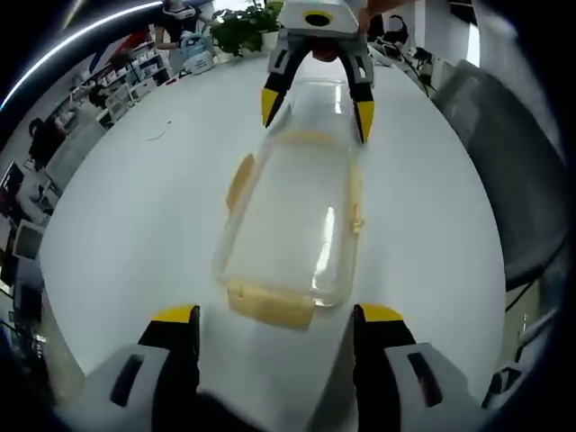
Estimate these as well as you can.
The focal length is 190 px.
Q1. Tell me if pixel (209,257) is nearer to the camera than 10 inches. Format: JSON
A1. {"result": true}

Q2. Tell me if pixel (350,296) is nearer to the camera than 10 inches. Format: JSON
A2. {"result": true}

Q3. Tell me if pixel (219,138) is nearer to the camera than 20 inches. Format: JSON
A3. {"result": true}

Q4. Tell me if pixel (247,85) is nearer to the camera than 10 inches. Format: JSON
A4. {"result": false}

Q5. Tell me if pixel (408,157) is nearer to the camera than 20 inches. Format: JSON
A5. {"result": true}

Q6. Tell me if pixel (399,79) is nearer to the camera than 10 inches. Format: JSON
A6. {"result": false}

